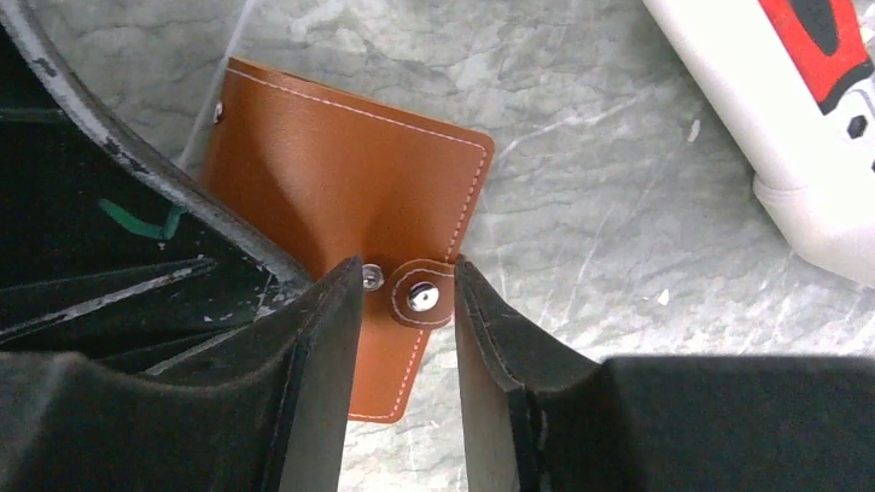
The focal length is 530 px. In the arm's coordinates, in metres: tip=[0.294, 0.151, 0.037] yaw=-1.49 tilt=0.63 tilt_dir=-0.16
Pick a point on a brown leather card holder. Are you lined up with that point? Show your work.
Brown leather card holder: at (350, 176)
Where the gripper would land if lowered vertically: (400, 254)
Offset right in the picture ≈ -0.014 m
Offset up in the picture ≈ 0.025 m
Picture right, in the arm's axes = (cos(yaw), sin(yaw)) = (cos(-1.49), sin(-1.49)) = (0.081, -0.997)
Picture up, in the arm's axes = (-sin(yaw), cos(yaw)) = (0.997, 0.081)
Move = offset right × picture right + offset up × picture up = -0.014 × (0.081, -0.997) + 0.025 × (0.997, 0.081) = (0.024, 0.016) m
New position = tip + move = (0.294, 0.151) + (0.024, 0.016) = (0.318, 0.167) m
Distance to move = √(0.024² + 0.016²) = 0.029 m
Lined up (within 0.02 m)? 0.029 ≥ 0.02, so no
